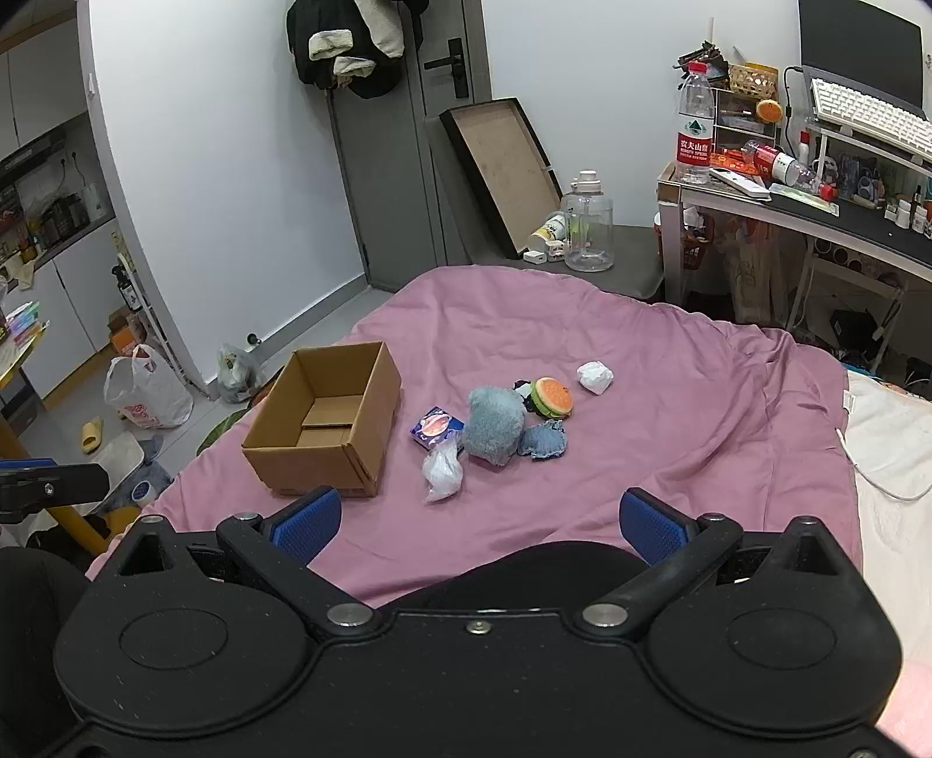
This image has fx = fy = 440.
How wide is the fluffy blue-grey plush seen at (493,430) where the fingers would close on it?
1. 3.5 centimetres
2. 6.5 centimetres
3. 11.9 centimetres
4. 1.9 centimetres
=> 2. 6.5 centimetres
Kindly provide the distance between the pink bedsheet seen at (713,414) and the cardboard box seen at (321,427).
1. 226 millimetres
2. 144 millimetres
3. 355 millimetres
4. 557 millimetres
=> 4. 557 millimetres
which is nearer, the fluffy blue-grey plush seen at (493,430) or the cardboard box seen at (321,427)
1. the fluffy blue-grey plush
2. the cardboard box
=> 1. the fluffy blue-grey plush
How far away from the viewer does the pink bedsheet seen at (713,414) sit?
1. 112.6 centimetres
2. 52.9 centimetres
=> 2. 52.9 centimetres
